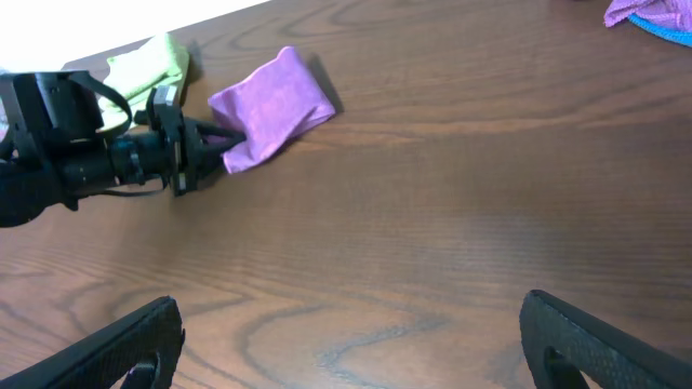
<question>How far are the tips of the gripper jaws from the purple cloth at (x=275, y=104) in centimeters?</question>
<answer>38.0 cm.</answer>
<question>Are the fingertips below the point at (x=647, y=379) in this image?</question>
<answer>No.</answer>
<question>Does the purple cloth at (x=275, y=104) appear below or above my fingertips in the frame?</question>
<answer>Above.</answer>
